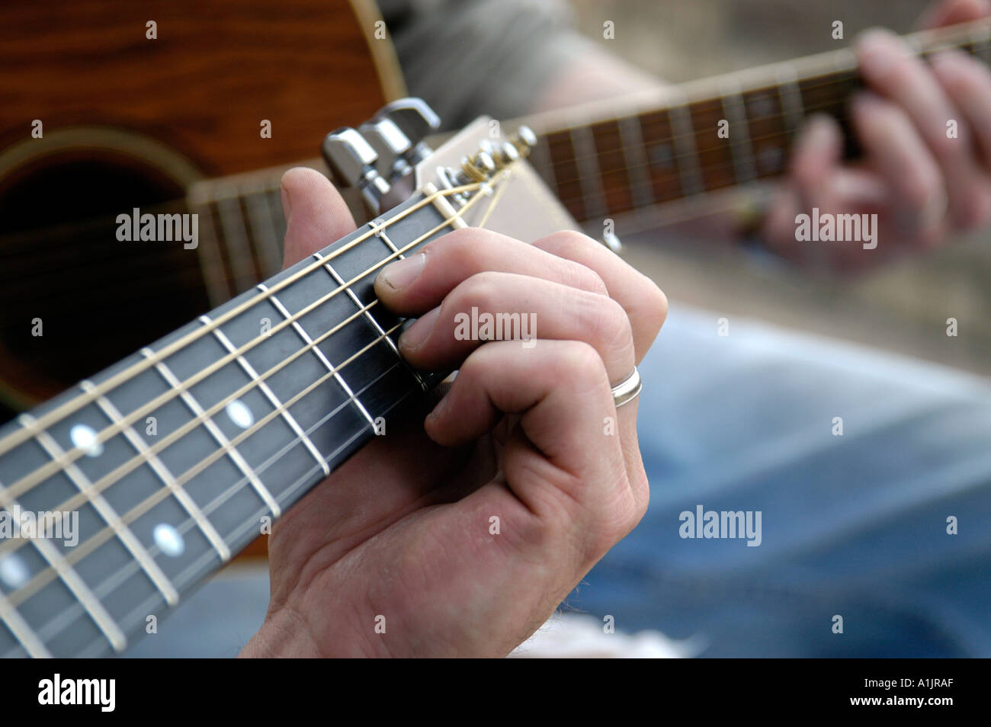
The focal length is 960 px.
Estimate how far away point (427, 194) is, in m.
0.32
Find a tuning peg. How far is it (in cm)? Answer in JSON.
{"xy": [355, 164], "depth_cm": 32.1}
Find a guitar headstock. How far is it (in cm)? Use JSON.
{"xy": [443, 169], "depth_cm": 32.4}
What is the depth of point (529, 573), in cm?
30.0
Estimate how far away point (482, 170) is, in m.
0.32
